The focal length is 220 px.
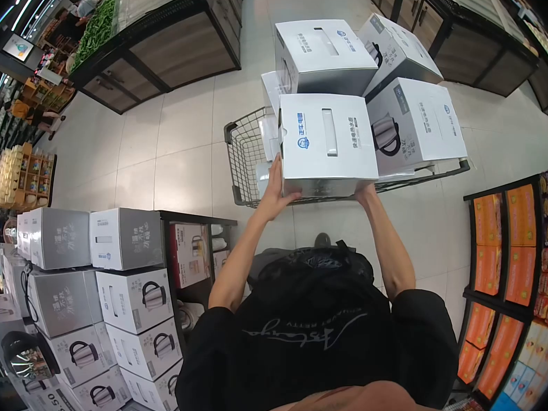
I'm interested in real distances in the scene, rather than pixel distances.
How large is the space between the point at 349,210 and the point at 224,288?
106.1 centimetres

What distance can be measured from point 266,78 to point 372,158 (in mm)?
416

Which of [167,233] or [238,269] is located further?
[167,233]

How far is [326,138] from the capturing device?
378 millimetres

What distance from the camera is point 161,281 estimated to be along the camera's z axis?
63.5cm

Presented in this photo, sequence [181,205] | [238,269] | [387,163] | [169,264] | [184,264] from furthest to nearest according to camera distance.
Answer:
[181,205] → [184,264] → [169,264] → [387,163] → [238,269]

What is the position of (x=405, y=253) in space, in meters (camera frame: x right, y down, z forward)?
(0.295, 0.107, 0.408)

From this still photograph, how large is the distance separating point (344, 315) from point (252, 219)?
30.0 cm

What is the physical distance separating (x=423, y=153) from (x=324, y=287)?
33.2cm

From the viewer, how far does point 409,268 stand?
39.1 centimetres

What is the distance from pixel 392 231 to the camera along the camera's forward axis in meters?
0.430

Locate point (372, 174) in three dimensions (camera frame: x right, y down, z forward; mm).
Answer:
(189, -60, 377)

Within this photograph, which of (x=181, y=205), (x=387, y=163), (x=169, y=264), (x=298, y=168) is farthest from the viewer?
(x=181, y=205)

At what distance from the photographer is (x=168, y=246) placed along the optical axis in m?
0.740

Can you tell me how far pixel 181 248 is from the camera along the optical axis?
825 mm

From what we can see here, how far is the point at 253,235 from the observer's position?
18.99 inches

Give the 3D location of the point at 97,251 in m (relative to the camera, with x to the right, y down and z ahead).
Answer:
(-0.574, 0.148, 0.510)

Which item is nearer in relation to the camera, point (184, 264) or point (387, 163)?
point (387, 163)

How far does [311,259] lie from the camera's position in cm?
48.7

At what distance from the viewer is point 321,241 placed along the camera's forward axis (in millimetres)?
1423

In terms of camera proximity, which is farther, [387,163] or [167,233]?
[167,233]

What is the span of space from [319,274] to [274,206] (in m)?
0.185

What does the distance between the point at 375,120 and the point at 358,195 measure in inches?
7.86
